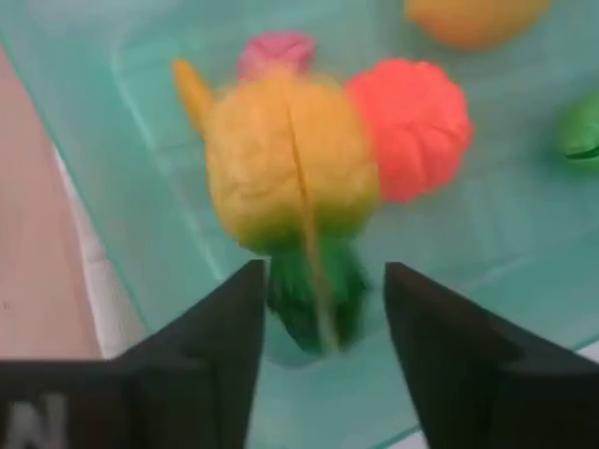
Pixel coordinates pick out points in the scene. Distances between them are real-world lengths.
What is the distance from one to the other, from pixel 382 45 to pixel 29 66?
0.158 metres

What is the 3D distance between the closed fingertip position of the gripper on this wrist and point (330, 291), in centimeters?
2.3

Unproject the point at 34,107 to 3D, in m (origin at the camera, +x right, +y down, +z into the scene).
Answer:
(-0.122, -0.054, 0.179)

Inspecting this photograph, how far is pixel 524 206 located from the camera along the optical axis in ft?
0.560

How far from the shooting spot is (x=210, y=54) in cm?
17.5

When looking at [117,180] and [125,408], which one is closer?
[125,408]

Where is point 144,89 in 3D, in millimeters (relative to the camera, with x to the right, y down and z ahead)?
(-69, -60, 174)

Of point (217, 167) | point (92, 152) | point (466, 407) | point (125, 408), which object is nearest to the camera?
point (125, 408)

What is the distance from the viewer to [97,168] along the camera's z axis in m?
0.171

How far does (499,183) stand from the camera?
171mm

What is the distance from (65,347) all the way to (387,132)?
0.167 m

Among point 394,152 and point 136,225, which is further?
point 136,225

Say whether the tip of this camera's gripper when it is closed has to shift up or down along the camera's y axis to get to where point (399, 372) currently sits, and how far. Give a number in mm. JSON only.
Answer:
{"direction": "down", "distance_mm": 45}

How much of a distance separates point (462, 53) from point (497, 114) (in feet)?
0.098

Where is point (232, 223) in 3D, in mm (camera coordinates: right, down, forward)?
(-20, 0, 122)

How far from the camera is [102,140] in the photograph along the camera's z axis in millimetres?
172

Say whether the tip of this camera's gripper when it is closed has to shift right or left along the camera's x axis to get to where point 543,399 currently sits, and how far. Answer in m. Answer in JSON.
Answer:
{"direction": "right", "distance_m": 0.024}

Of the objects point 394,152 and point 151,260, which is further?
point 151,260

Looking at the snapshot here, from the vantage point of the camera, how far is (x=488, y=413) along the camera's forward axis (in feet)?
0.208

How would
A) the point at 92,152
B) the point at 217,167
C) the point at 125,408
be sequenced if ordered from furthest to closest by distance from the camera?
the point at 92,152, the point at 217,167, the point at 125,408

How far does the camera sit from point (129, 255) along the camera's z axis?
171 millimetres

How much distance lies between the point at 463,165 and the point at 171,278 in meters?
0.134

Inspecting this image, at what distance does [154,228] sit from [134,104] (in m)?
0.056

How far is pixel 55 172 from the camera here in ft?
0.588

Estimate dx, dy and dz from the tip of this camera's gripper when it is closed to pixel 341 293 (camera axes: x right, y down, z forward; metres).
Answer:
(0.007, 0.006, 0.025)

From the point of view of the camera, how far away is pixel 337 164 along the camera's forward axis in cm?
11.6
